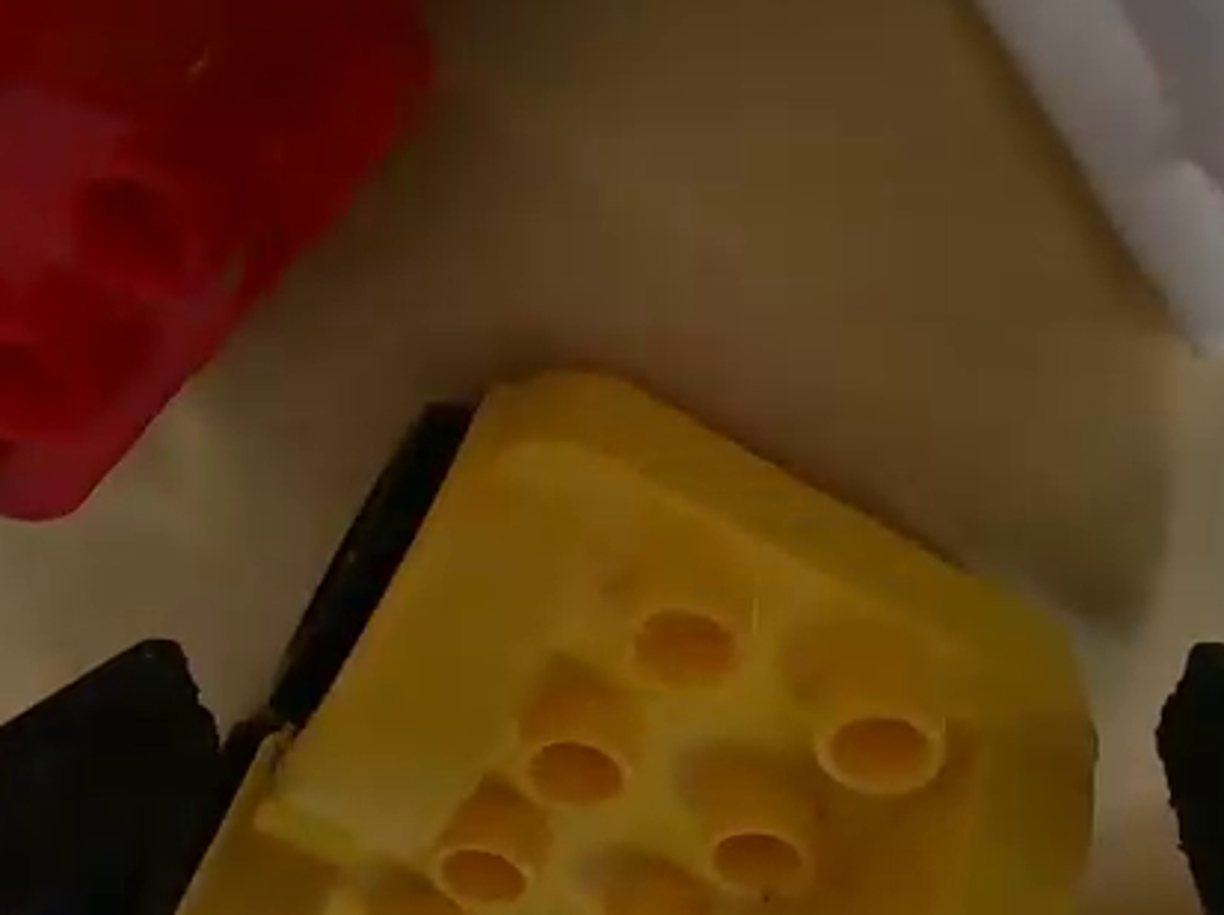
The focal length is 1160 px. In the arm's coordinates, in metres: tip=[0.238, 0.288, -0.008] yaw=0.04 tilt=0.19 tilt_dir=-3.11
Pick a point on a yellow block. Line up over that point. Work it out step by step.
Yellow block: at (662, 724)
Spot straight below the gripper: (677, 709)
Error right in the image ≈ -0.001 m
Error up in the image ≈ 0.000 m
Image right, in the arm's axes = (cos(yaw), sin(yaw)) = (cos(0.04), sin(0.04)) = (0.999, 0.040)
Image up, in the arm's axes = (-sin(yaw), cos(yaw)) = (-0.040, 0.999)
Move = error right * image right + error up * image up = -0.001 * (0.999, 0.040) + 0.000 * (-0.040, 0.999) = (-0.001, 0.000) m
New position = tip + move = (0.238, 0.288) + (-0.001, 0.000) = (0.237, 0.288) m
Distance to move = sqrt((-0.001)^2 + 0.000^2) = 0.001 m
Already lined up (within 0.02 m)? 0.001 < 0.02, so yes
